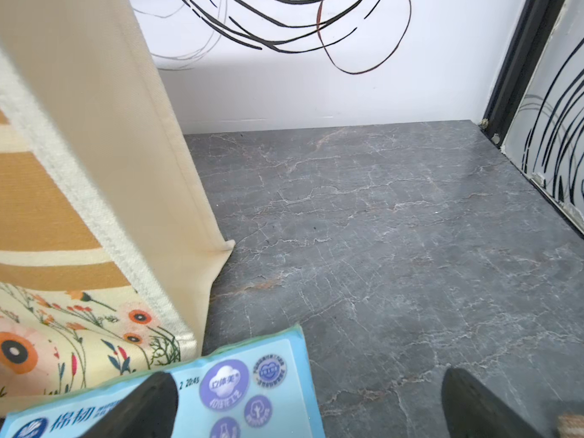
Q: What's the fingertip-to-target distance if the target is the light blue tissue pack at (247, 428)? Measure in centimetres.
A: 4.1 centimetres.
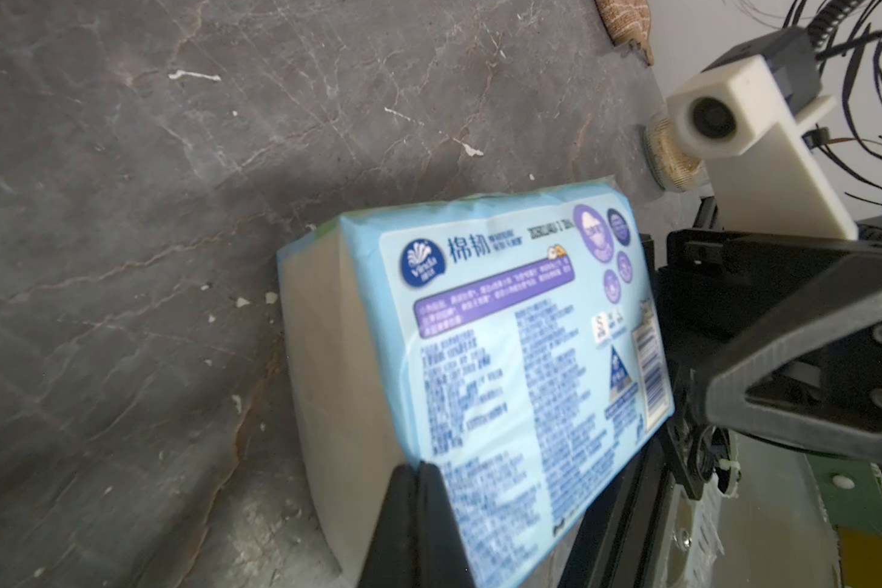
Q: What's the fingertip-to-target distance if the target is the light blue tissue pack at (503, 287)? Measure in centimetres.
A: 5.1 centimetres.
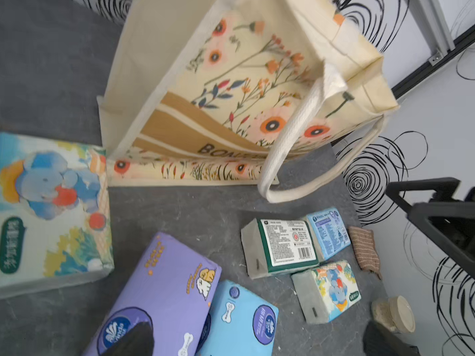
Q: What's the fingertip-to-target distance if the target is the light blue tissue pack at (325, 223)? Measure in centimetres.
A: 44.2 centimetres.
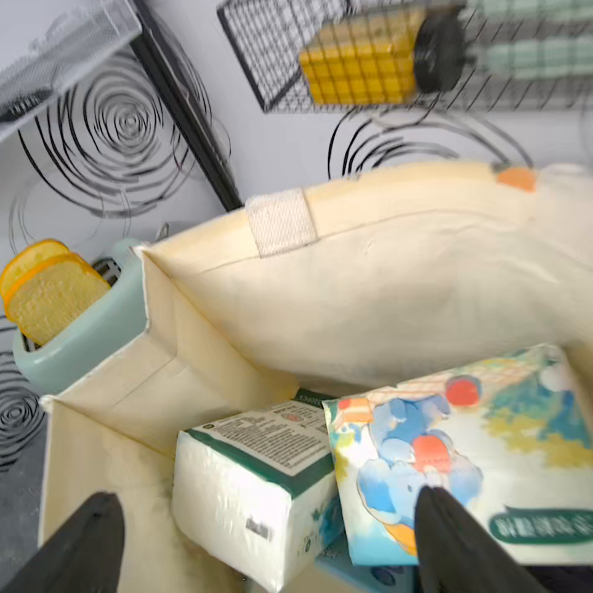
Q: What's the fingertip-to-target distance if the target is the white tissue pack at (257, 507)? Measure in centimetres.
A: 14.2 centimetres.
